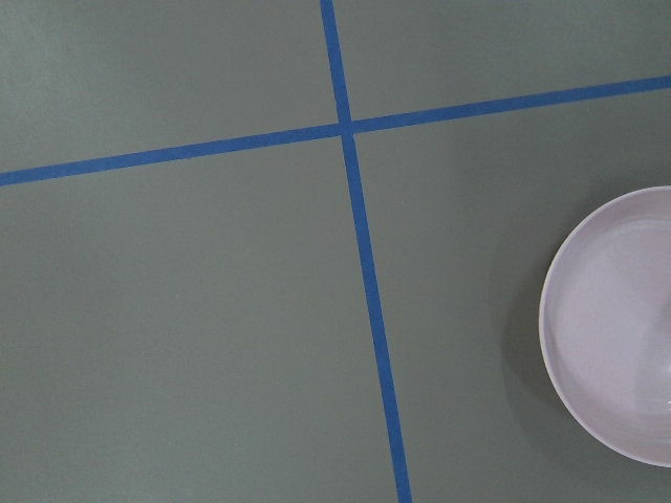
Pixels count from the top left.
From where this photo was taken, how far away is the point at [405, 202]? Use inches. About 14.7 in from the camera.
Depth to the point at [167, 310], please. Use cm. That's 36.6 cm.
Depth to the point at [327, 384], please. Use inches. Approximately 14.3 in.
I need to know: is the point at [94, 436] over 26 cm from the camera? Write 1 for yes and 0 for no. 1
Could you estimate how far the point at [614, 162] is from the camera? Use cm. Estimated at 37.6 cm.
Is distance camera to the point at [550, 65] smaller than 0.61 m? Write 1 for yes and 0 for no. 1
